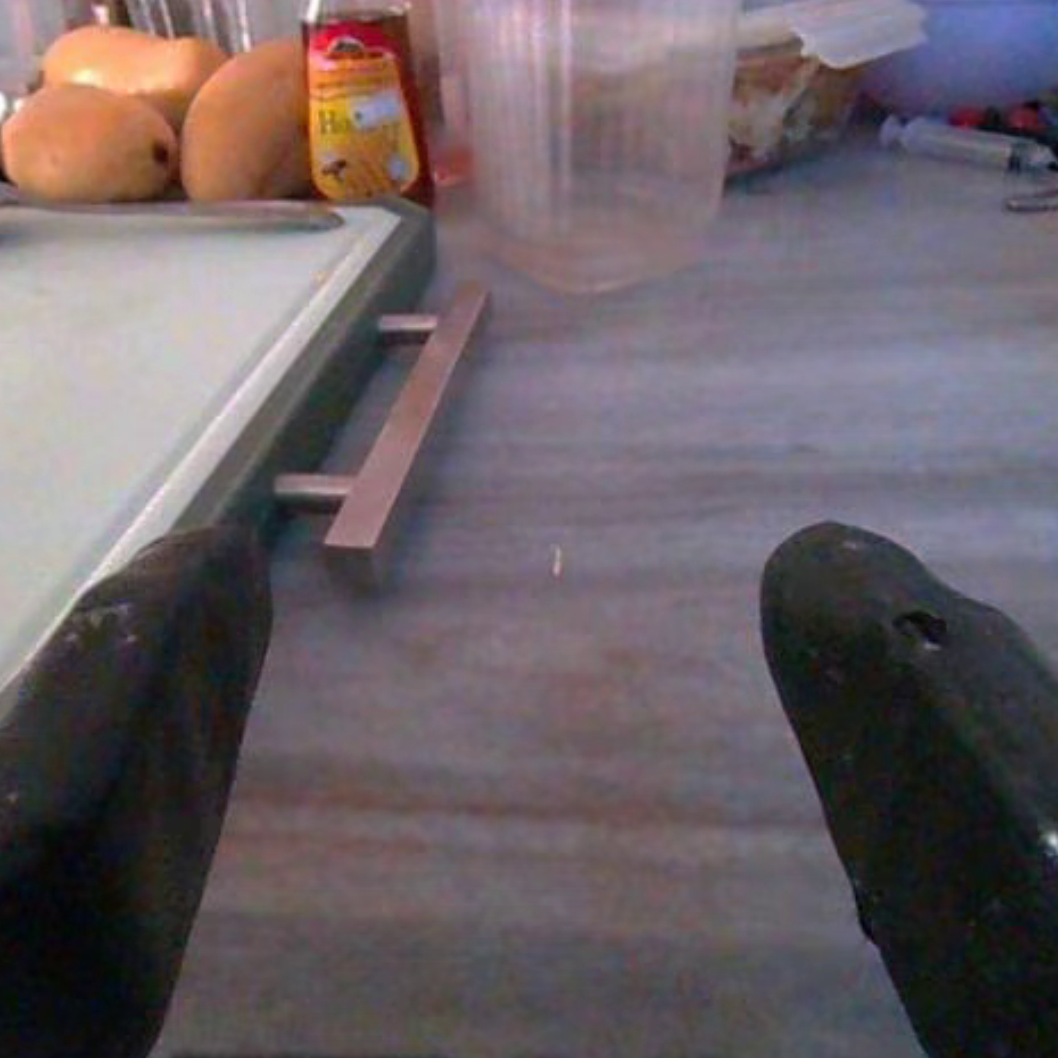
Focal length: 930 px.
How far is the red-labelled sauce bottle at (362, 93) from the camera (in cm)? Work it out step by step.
True size ~ 4.3 cm
Edge pixels: (309, 96), (418, 90)
Apparent size = sqrt((418 - 309)**2 + (96 - 90)**2) = 109 px
Depth = focal length * true size / apparent size = 930 * 4.3 / 109 = 36.7 cm
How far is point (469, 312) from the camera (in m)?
0.282
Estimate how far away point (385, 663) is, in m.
0.177
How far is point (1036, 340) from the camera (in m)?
0.260
